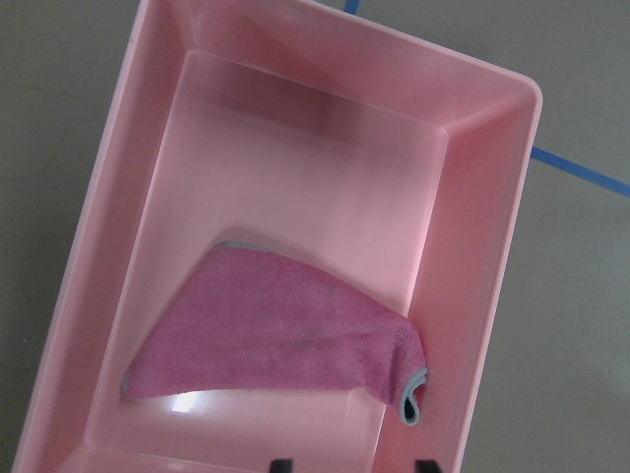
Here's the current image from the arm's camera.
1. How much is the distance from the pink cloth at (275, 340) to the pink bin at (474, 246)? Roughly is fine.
around 0.16 metres
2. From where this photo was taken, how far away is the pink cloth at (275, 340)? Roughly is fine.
around 0.34 metres
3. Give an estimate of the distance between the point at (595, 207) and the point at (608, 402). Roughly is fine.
around 0.18 metres
